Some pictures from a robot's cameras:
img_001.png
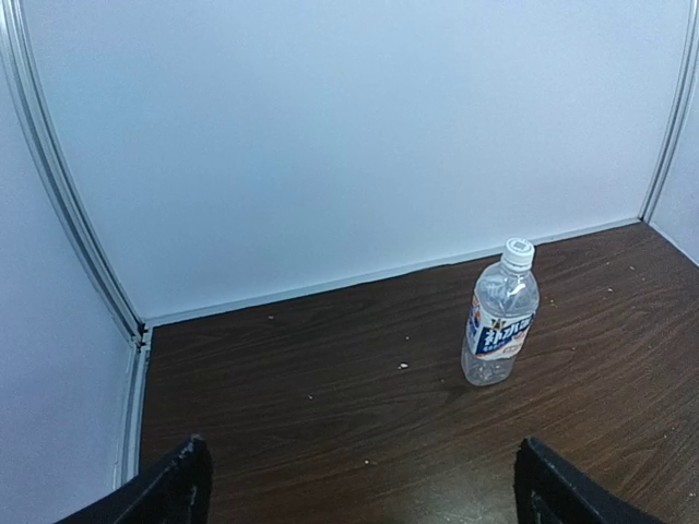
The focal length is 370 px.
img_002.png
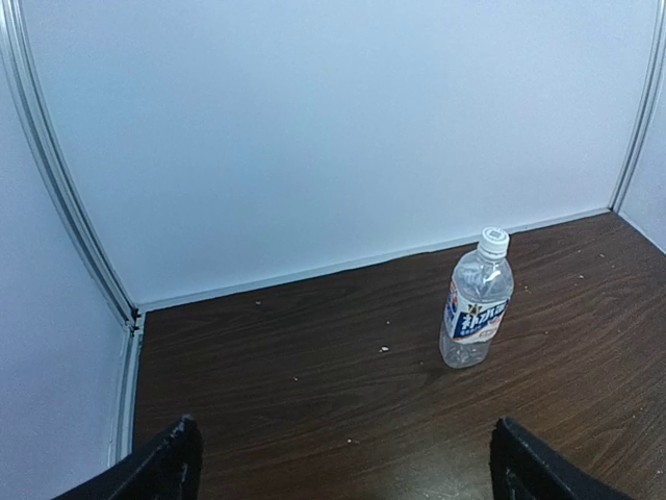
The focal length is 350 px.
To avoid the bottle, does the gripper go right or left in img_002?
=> Left.
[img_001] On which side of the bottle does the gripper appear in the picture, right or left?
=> Left.
